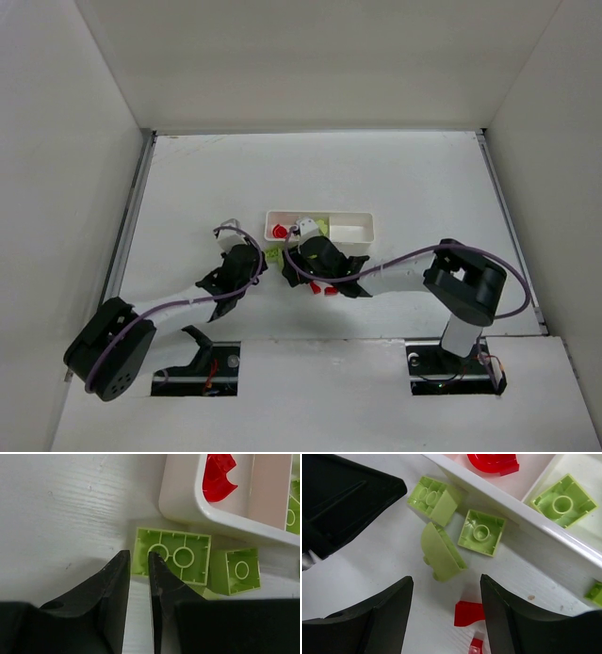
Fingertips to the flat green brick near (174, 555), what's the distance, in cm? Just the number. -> 2.3
